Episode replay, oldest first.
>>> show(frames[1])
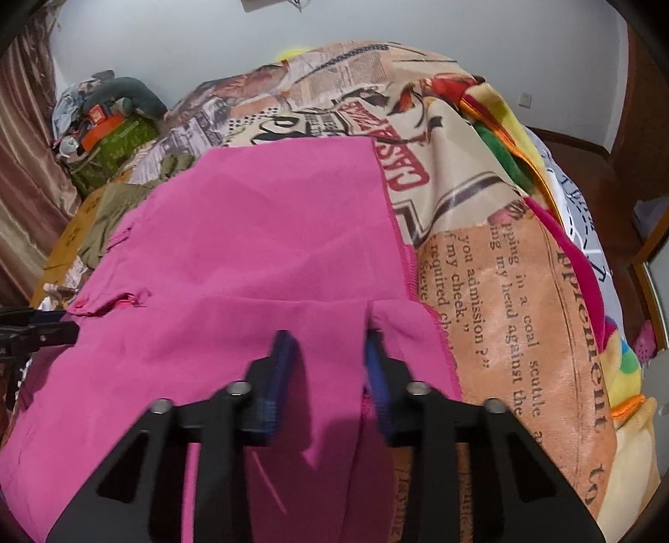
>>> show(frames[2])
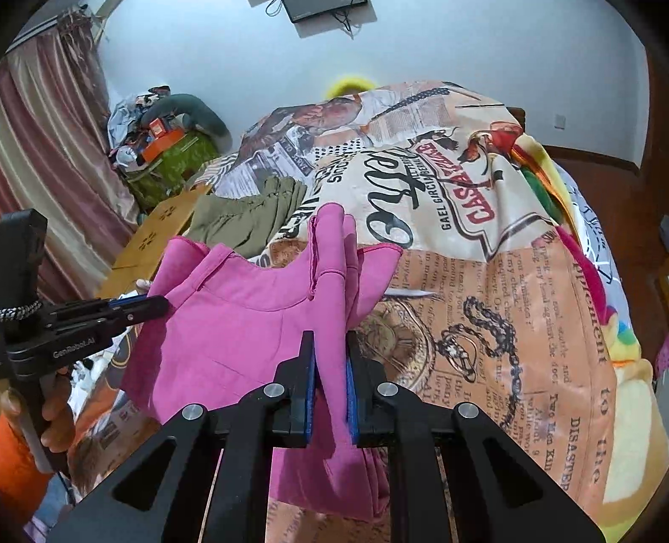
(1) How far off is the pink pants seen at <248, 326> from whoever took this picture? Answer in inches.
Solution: 6.4 inches.
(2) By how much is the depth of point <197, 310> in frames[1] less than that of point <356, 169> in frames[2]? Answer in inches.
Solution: 9.9 inches.
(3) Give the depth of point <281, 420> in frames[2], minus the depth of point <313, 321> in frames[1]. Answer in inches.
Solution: -2.1 inches.
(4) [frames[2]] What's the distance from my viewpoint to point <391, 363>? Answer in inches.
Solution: 7.7 inches.
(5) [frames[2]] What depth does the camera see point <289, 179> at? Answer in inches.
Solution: 18.8 inches.
